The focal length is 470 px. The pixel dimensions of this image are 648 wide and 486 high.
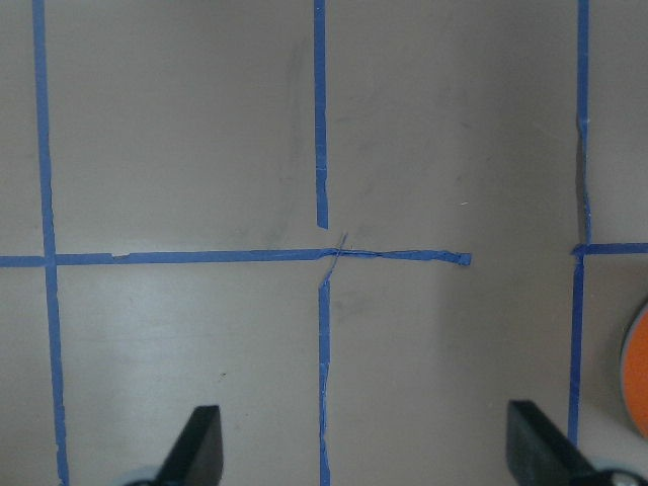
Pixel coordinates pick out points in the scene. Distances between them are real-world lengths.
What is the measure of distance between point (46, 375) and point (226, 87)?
0.310m

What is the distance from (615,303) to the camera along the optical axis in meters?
0.445

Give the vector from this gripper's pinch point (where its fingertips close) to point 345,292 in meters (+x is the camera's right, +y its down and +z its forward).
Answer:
(0.006, -0.012, 0.275)

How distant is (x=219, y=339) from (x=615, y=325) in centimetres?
37.4

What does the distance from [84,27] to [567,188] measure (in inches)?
17.88

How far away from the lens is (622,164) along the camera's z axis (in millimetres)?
435

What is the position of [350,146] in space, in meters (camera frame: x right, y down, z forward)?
(0.022, -0.087, 0.424)

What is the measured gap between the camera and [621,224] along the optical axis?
0.439 meters

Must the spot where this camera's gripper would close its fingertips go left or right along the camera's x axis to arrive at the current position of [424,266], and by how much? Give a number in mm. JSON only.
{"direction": "right", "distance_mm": 80}

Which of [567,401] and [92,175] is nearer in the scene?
[92,175]

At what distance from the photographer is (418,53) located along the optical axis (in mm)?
419

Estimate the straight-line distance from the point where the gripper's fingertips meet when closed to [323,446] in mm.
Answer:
317

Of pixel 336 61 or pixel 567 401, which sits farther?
pixel 567 401

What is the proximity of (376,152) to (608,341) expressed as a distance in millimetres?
286

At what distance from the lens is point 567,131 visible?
43.0cm

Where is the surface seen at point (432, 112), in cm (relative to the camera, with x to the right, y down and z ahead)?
(9.6, -11.7, 42.4)

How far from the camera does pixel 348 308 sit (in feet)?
1.433

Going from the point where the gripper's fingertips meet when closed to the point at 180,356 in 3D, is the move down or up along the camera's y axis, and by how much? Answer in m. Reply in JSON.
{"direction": "down", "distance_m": 0.048}

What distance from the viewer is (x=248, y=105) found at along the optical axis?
418 mm

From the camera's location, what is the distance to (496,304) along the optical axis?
441 mm

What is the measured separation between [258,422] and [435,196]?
0.268m

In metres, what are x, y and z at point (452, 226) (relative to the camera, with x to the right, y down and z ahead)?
(0.116, -0.015, 0.434)

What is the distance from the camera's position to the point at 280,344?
438mm

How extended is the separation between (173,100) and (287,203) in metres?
0.134
